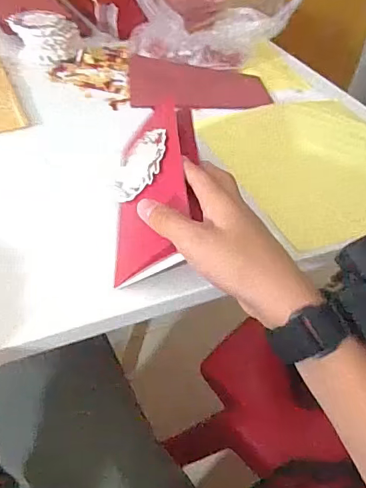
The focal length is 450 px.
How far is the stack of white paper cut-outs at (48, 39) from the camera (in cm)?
60.3
